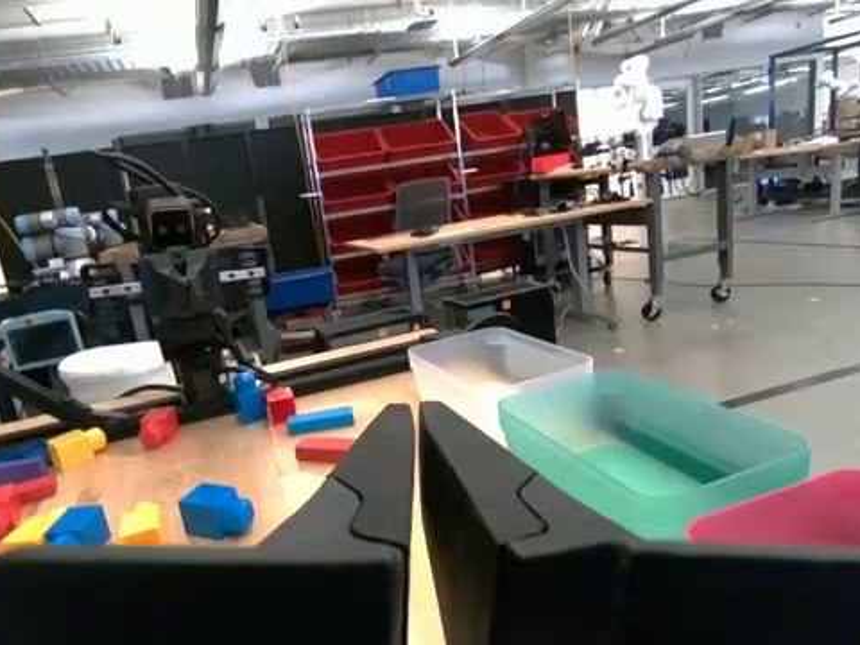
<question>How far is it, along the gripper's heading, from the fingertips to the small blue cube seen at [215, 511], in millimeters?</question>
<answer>285</answer>
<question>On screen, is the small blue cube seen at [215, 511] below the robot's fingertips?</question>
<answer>yes</answer>
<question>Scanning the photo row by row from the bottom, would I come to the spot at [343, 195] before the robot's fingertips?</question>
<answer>no</answer>
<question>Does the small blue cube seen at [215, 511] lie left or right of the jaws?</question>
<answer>left</answer>
